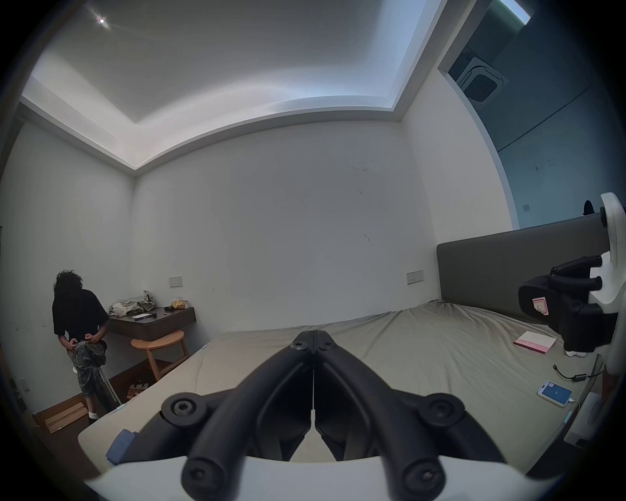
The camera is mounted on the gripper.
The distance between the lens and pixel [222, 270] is 1461 mm.
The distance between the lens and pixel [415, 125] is 1344 mm.
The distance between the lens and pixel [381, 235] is 1478 mm.
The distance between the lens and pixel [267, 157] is 1529 mm.
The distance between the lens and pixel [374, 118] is 1539 mm.
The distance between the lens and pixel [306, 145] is 1536 mm.
